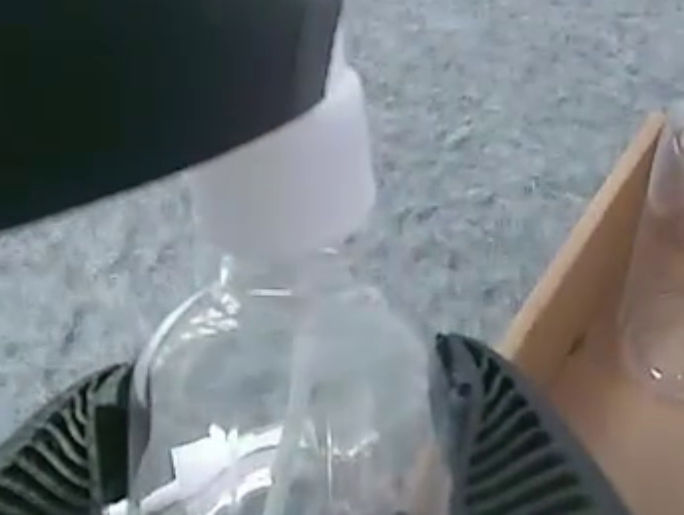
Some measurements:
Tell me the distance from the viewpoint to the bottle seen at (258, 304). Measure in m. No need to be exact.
~0.12 m

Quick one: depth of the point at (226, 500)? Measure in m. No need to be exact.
~0.12 m

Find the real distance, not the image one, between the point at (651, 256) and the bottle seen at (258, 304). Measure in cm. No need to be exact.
~21 cm

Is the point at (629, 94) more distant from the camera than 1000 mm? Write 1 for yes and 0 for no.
0

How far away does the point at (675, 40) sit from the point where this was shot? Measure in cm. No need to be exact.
~49 cm

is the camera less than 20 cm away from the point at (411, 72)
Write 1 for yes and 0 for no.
0

